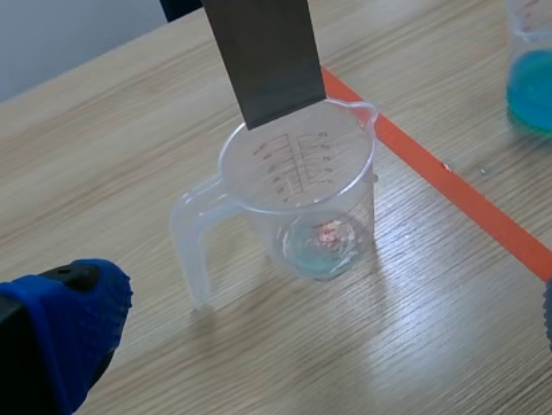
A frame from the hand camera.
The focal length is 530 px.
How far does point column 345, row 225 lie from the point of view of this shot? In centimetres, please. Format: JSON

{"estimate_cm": 31.1}

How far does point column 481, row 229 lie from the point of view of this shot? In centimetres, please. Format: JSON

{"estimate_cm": 34.7}

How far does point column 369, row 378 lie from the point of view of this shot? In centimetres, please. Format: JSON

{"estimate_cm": 29.7}

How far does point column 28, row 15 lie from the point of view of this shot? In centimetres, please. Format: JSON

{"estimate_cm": 99.3}

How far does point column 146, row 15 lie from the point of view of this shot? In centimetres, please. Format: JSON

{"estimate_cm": 126.0}

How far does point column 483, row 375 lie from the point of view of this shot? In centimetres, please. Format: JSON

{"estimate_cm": 28.1}

